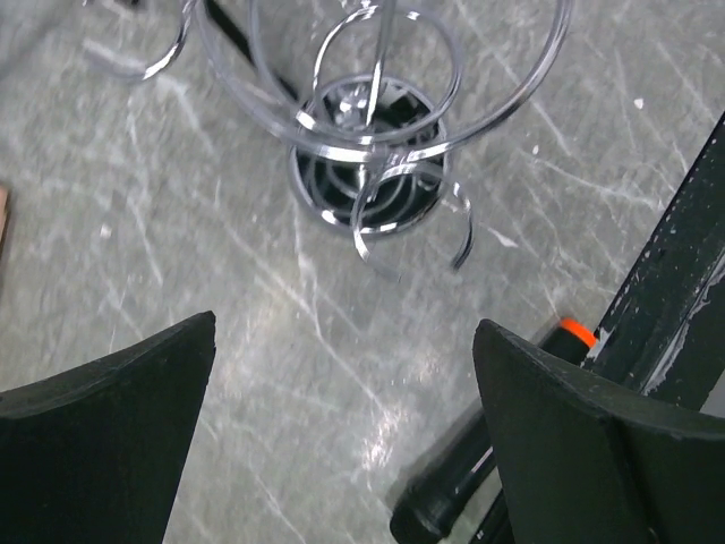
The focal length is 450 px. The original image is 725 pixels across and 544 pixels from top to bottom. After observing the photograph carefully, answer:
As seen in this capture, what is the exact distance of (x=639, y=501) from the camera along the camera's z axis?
0.063 metres

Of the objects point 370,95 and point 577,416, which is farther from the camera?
point 370,95

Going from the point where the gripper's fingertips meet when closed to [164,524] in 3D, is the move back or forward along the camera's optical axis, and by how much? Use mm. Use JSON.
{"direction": "back", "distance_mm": 35}

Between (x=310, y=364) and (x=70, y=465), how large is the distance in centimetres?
33.1

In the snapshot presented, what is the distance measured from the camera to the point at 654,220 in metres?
0.408

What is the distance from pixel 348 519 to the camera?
40.6cm

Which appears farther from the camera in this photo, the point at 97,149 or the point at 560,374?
the point at 97,149

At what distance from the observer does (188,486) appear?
0.402 metres

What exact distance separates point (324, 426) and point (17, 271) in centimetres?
31.1

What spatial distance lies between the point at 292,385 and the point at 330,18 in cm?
33.5

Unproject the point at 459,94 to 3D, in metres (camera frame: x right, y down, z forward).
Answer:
(0.090, -0.164, 0.403)

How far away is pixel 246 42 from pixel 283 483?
0.372m

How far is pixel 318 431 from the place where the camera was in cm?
40.4

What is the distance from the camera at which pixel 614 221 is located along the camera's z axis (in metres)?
0.407

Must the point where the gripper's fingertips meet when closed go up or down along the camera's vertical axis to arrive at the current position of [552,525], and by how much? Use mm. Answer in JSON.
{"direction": "down", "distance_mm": 33}

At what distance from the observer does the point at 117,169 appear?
0.397m

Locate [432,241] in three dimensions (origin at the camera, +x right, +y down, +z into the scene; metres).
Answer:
(0.065, -0.030, 0.404)

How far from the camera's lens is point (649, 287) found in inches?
16.00

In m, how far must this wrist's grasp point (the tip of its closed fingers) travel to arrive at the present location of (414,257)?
0.262

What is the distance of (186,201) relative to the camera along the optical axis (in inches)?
15.70

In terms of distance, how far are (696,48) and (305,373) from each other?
46.8cm

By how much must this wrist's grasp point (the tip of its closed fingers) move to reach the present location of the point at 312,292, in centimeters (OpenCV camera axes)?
(-3.8, -0.1, 25.3)

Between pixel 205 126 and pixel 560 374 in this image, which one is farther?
pixel 205 126

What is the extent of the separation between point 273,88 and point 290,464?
34.1 centimetres

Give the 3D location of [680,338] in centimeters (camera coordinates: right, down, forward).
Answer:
(29.5, 5.9, 40.5)
